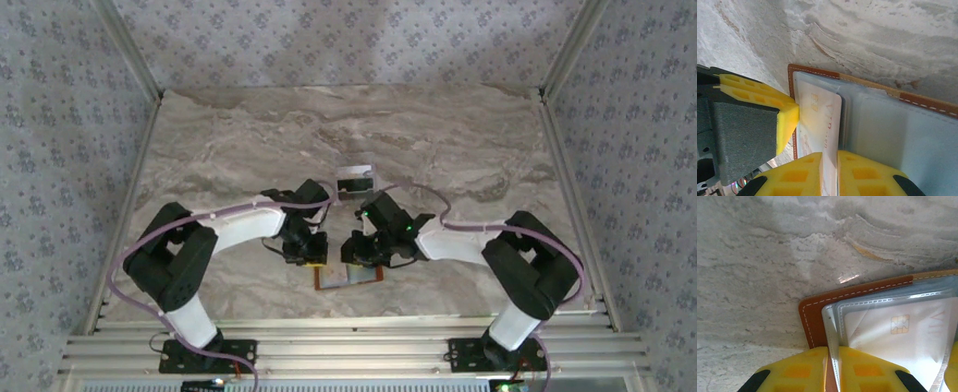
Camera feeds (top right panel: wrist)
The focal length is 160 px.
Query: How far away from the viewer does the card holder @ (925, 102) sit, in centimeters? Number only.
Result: 7.3
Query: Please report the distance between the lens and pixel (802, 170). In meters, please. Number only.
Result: 0.070
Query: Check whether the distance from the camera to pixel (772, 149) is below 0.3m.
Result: Yes
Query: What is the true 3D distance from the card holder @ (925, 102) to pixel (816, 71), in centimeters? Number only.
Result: 7.3
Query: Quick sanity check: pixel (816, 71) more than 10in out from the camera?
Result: No
